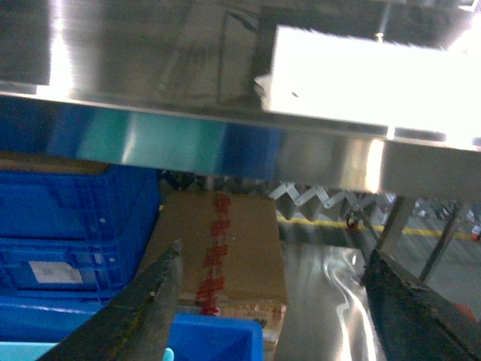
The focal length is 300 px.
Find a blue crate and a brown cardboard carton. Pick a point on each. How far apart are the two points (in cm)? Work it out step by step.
Blue crate: at (92, 268), depth ~ 62.3 cm
Brown cardboard carton: at (228, 233), depth ~ 91.0 cm
Offset in the image plane ~ 27.0 cm
Depth offset = 91.0 - 62.3 = 28.7 cm
Distance = sqrt(offset in the image plane**2 + depth offset**2) = sqrt(27.0**2 + 28.7**2) = 39.4 cm
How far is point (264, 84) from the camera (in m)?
0.324
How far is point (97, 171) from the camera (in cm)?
58.6
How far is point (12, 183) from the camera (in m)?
0.530
